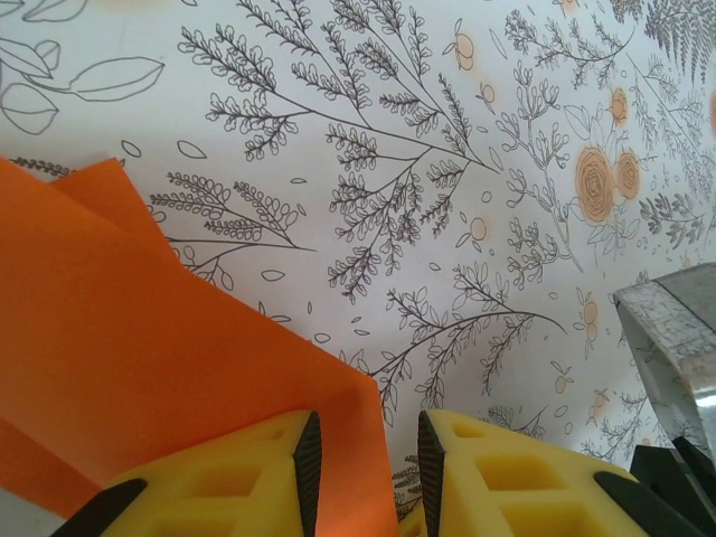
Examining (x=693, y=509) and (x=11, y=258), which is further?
(x=693, y=509)

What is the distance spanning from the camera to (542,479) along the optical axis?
0.07 meters

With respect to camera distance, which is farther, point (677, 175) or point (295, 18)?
point (677, 175)

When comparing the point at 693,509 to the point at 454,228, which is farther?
the point at 454,228

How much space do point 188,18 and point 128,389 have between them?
0.286 ft

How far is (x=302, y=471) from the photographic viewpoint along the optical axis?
0.07 m

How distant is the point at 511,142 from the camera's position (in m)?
0.18

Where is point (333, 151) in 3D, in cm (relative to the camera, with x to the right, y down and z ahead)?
(-0.8, -3.5, 12.9)

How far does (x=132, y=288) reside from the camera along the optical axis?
0.08 m

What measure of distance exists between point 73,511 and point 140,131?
0.267ft

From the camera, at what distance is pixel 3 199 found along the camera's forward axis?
2.66 inches

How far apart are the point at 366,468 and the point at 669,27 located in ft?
1.12

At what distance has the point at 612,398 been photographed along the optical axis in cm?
23.1

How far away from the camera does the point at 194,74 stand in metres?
0.11

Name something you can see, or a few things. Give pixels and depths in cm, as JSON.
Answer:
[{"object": "paper", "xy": [169, 337], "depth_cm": 7.8}]

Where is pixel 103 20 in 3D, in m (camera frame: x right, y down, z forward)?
(-0.057, -0.054, 0.094)

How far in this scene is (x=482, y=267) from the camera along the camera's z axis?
0.17 metres

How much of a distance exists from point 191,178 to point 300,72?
0.04 metres
